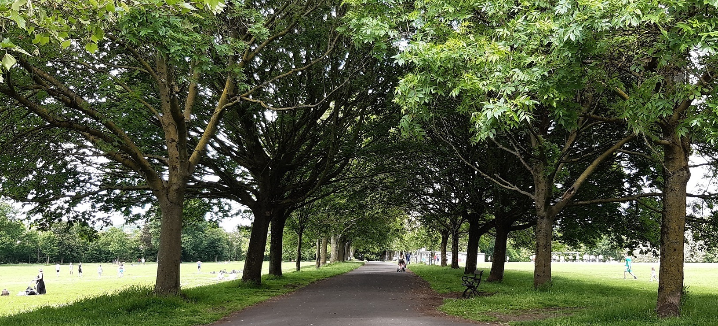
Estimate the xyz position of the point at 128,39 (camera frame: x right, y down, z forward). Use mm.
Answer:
(-4322, -2301, 9089)

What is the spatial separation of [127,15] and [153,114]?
7820 millimetres

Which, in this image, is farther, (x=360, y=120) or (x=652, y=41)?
(x=360, y=120)

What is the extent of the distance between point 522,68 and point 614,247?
1685 cm

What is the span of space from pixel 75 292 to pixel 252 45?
63.0 ft

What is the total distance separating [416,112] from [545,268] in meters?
8.89

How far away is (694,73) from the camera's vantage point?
950 cm

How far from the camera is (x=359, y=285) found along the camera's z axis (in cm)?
2062

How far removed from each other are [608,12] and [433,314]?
7.36 meters

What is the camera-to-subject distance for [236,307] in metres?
12.4

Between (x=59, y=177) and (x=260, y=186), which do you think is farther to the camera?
(x=260, y=186)

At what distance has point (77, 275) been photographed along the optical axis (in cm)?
4639

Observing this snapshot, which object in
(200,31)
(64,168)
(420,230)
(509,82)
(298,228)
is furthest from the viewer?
(420,230)

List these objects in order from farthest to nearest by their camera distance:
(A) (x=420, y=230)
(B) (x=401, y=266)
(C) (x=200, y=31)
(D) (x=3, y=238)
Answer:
(D) (x=3, y=238) > (A) (x=420, y=230) > (B) (x=401, y=266) > (C) (x=200, y=31)

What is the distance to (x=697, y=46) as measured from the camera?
249 inches

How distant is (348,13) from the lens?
9872 millimetres

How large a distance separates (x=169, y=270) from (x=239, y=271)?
41.1m

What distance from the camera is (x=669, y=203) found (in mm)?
9426

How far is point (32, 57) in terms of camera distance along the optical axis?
9.93 meters

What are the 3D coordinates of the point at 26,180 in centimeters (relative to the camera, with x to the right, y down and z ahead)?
(-899, 48, 1311)

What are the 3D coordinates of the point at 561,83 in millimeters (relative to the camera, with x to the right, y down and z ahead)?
(3213, -1267, 7595)

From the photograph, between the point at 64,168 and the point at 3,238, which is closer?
the point at 64,168

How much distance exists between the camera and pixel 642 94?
797 centimetres
